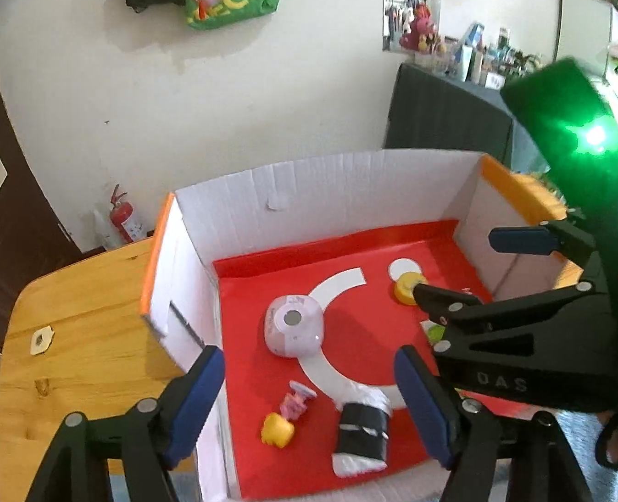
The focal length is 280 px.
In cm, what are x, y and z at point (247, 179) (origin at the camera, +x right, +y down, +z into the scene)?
(-4.7, -5.6, 20.8)

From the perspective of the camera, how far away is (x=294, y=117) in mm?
1131

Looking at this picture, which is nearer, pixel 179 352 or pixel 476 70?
pixel 179 352

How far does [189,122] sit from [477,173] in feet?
3.712

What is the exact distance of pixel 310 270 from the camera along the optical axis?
0.272m

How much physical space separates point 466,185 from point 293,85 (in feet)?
3.367

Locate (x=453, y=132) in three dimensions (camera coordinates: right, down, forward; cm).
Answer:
(52.1, -44.1, 86.0)

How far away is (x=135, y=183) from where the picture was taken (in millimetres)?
1127

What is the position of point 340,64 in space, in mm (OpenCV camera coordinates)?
(130, -797, 1001)

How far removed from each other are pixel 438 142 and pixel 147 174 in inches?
49.62

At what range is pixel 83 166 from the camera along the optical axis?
38.09 inches

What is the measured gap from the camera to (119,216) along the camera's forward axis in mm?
1132

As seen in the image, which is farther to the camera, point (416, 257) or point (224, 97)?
point (224, 97)

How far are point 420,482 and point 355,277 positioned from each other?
18.8cm

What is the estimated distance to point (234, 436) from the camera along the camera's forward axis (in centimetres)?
16.9

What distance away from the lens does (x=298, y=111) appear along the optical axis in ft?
3.661

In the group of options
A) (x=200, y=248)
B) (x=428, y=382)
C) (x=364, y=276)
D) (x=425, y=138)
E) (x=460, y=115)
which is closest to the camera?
(x=428, y=382)

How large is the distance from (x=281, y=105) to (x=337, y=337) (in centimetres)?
110.9

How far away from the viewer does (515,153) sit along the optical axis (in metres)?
0.669

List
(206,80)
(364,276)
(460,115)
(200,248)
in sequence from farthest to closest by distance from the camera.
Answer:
(206,80)
(460,115)
(364,276)
(200,248)

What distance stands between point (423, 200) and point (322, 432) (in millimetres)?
222

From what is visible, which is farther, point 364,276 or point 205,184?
point 364,276

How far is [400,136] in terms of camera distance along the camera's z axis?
119.1cm
